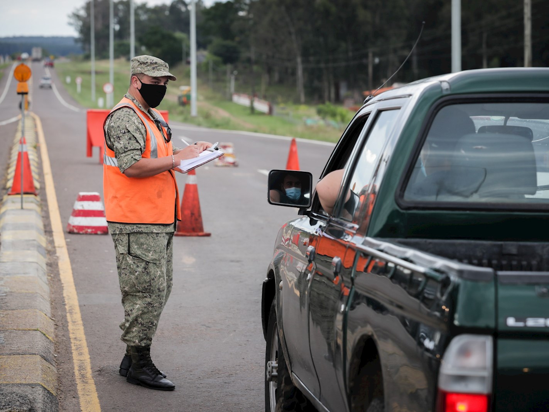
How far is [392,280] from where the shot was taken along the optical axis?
2331 mm

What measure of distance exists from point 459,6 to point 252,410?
1893cm

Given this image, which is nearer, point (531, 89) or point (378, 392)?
point (378, 392)

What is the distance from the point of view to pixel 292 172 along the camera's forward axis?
406cm

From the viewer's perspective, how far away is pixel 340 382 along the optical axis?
2.78 m

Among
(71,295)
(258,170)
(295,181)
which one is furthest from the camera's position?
(258,170)

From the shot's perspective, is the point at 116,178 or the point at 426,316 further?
the point at 116,178

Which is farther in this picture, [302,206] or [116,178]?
[116,178]

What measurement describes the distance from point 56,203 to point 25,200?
2.18 feet

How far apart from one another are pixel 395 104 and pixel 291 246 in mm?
1102

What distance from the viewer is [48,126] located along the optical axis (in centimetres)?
3556

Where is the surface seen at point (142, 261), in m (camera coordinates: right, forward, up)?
(-0.86, 5.09, -0.36)

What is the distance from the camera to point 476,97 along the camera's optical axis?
9.67 feet

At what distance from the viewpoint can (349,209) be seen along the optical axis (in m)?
3.26

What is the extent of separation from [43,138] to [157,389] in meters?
24.7

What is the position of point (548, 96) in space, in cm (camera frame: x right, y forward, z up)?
(106, 300, 42)

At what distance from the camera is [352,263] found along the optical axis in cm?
279

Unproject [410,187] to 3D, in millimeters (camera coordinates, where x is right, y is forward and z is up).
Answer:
(496, 2828, 69)

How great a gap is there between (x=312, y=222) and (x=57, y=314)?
3851mm

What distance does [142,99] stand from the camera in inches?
204

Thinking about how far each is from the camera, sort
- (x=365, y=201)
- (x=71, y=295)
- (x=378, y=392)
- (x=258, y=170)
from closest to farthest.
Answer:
(x=378, y=392) → (x=365, y=201) → (x=71, y=295) → (x=258, y=170)

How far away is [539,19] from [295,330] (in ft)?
270

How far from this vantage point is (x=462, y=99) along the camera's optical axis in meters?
2.92
